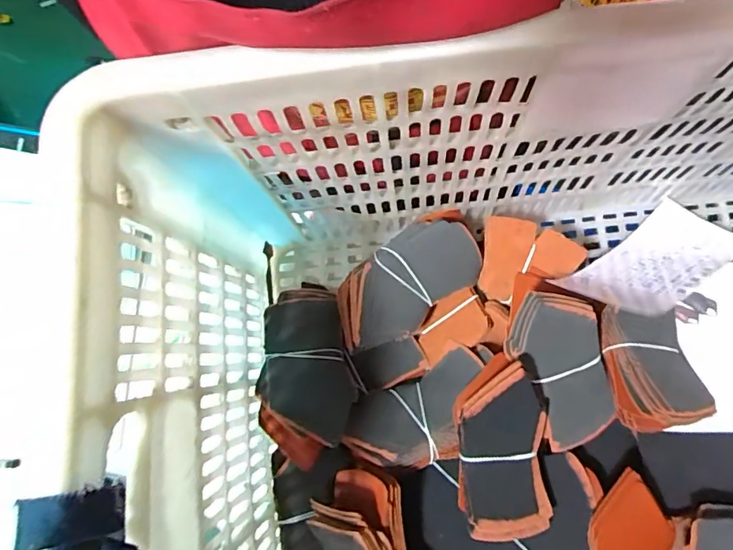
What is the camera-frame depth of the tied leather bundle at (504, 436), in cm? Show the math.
Edge pixels: (498, 353), (510, 542)
True span across the line of sight ≈ 16.1 cm
Apparent span = sqrt((510 - 498)^2 + (542 - 353)^2) = 189 px
Focal length ≈ 500 px
Distance = focal length * true span / apparent span = 500 * 16.1 / 189 = 42.6 cm
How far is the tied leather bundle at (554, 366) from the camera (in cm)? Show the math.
Edge pixels: (530, 289), (599, 434)
True span across the line of sight ≈ 14.5 cm
Apparent span = sqrt((599 - 530)^2 + (434 - 289)^2) = 161 px
Distance = focal length * true span / apparent span = 500 * 14.5 / 161 = 45.0 cm
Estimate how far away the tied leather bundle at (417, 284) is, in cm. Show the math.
Edge pixels: (344, 336), (473, 236)
True span across the line of sight ≈ 15.4 cm
Apparent span = sqrt((473 - 344)^2 + (336 - 236)^2) = 163 px
Distance = focal length * true span / apparent span = 500 * 15.4 / 163 = 47.2 cm
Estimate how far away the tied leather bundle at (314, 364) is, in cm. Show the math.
Edge pixels: (289, 289), (310, 468)
True span across the line of sight ≈ 16.3 cm
Apparent span = sqrt((310 - 289)^2 + (468 - 289)^2) = 180 px
Distance = focal length * true span / apparent span = 500 * 16.3 / 180 = 45.3 cm
